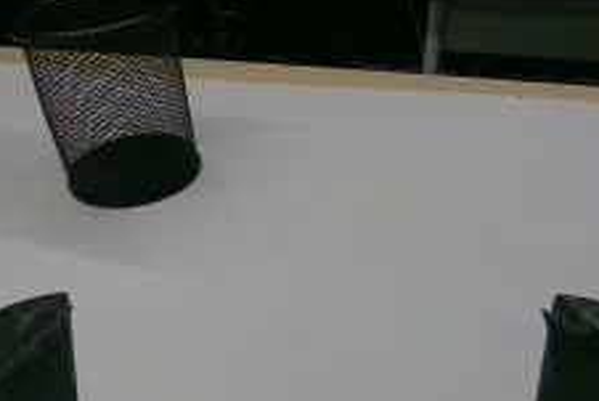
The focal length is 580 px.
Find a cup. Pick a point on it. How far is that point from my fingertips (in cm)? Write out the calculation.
Where the fingertips would meet: at (301, 319), depth: about 11.2 cm
Cup: at (94, 35), depth: about 26.7 cm
Ahead = object depth - fingertip depth = 26.7 - 11.2 = 15.5 cm
Right of the fingertips: about -8.4 cm
Down from the fingertips: about -12.3 cm
Distance = sqrt(ahead^2 + right^2 + down^2) = sqrt(15.5^2 + (-8.4)^2 + (-12.3)^2) = 21.5 cm
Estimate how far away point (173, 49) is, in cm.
30.4
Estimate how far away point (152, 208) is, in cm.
32.7
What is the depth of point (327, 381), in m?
0.22
